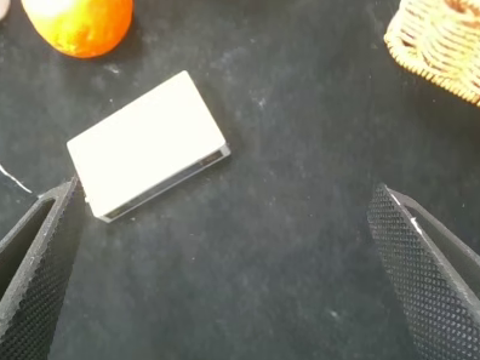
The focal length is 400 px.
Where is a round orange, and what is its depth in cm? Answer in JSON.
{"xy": [80, 21], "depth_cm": 26.1}
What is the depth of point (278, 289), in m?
0.230
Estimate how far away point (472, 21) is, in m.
0.180
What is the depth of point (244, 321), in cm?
23.1
